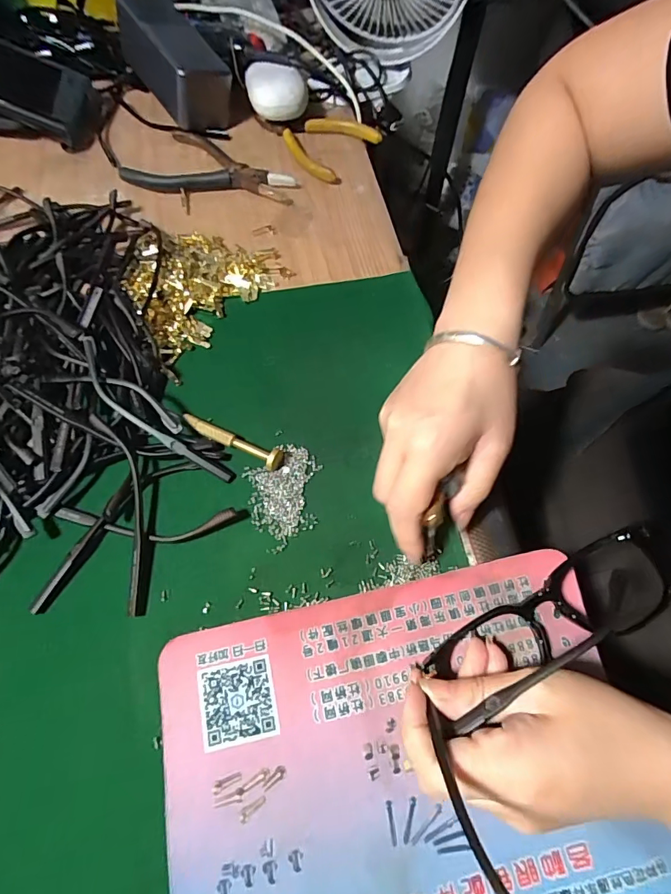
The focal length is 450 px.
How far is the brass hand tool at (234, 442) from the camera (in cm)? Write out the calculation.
Edge pixels: (183, 419), (285, 458)
Real span across the line of sight: about 7.2 cm
Span in the image = sqrt((285 - 183)^2 + (458 - 419)^2) = 109 px
Distance = focal length * real span / span in the image = 450 * 7.2 / 109 = 29.7 cm
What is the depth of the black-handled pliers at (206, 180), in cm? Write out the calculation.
Edge pixels: (103, 147), (300, 184)
Real span across the line of sight: about 18.2 cm
Span in the image = sqrt((300 - 103)^2 + (184 - 147)^2) = 200 px
Distance = focal length * real span / span in the image = 450 * 18.2 / 200 = 41.0 cm
